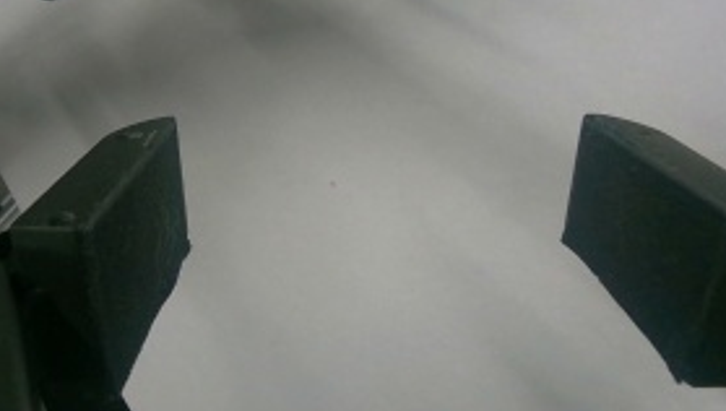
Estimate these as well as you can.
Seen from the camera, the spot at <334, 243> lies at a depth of 0.205 meters.
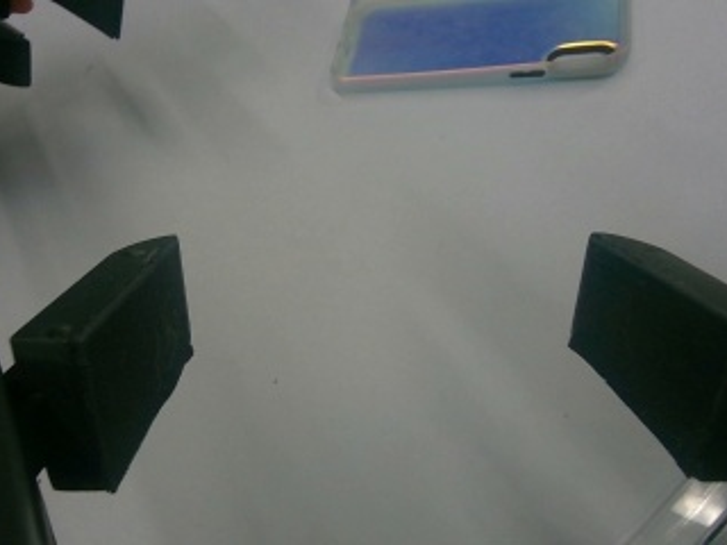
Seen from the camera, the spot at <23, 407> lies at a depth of 0.067 meters.
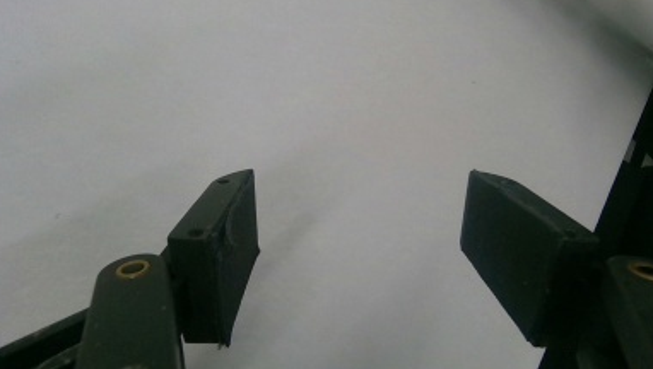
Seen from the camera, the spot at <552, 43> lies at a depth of 0.292 meters.
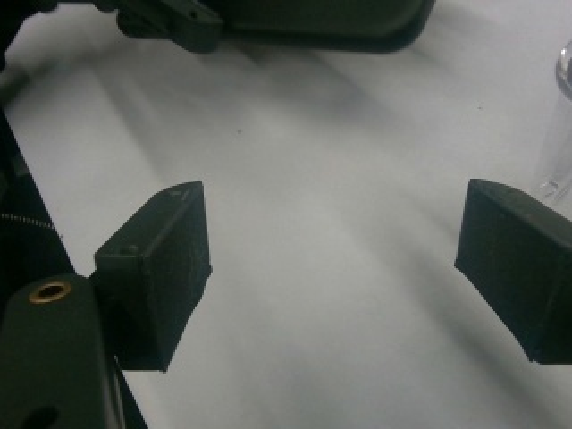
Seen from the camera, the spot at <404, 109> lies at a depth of 0.164 meters.
